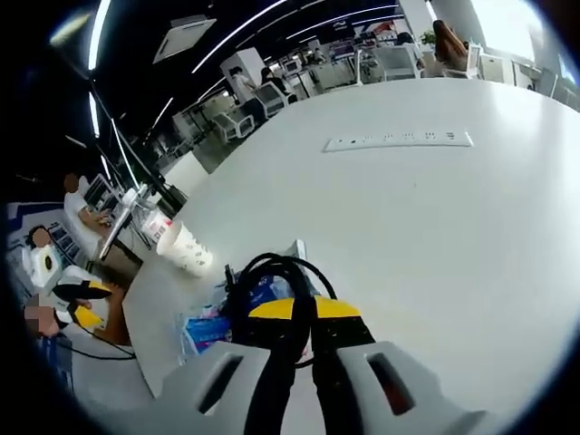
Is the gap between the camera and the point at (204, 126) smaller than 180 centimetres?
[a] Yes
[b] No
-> b
